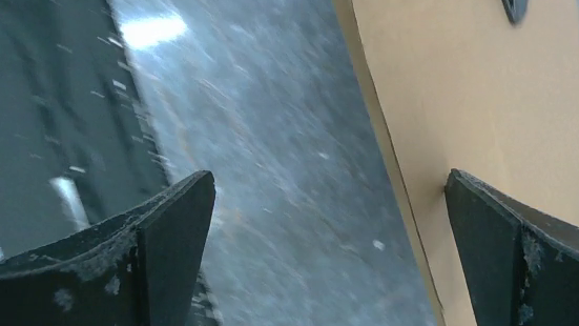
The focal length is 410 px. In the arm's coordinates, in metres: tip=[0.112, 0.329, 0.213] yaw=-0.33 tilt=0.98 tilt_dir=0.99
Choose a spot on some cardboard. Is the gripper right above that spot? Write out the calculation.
Cardboard: at (468, 92)
Going straight down, the gripper lands at: (247, 164)
Gap right in the picture ≈ 0.057 m
Gap up in the picture ≈ 0.033 m
Picture right, in the arm's axes = (cos(yaw), sin(yaw)) = (cos(-0.33), sin(-0.33)) = (0.946, -0.324)
Picture up, in the arm's axes = (-sin(yaw), cos(yaw)) = (0.324, 0.946)
Move = gap right × picture right + gap up × picture up = 0.057 × (0.946, -0.324) + 0.033 × (0.324, 0.946) = (0.065, 0.013) m
Goal = tip + move = (0.112, 0.329) + (0.065, 0.013) = (0.177, 0.342) m
Distance to move = √(0.065² + 0.013²) = 0.066 m
Lined up (within 0.02 m)? 0.066 ≥ 0.02, so no
